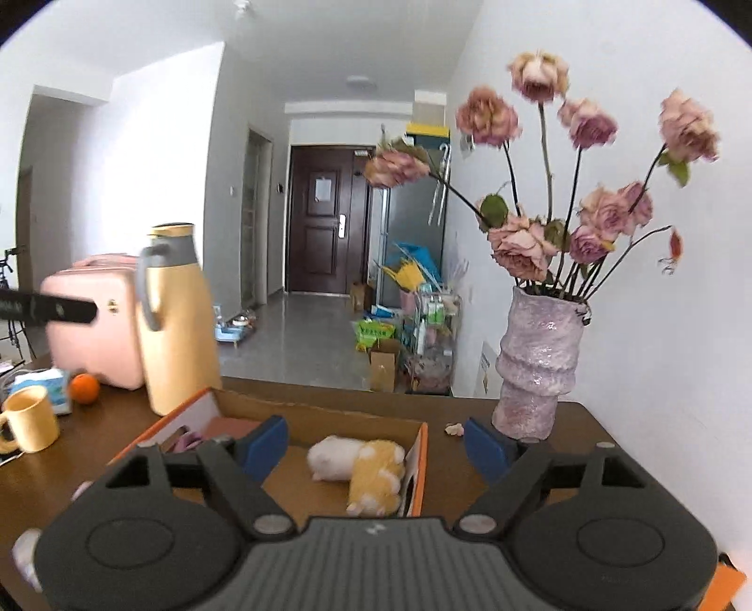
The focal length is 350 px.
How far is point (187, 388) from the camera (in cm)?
49.5
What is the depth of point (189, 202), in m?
2.381
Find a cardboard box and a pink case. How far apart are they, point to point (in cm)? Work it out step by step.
Cardboard box: pixel (385, 353), depth ≈ 221.2 cm
Pink case: pixel (105, 348), depth ≈ 51.3 cm
Difference in the image plane ≈ 56.2 cm
Depth difference = 221.2 − 51.3 = 169.9 cm
Straight-line distance = √(difference in the image plane² + depth difference²) = √(56.2² + 169.9²) = 179.0 cm
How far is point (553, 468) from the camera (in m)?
0.079
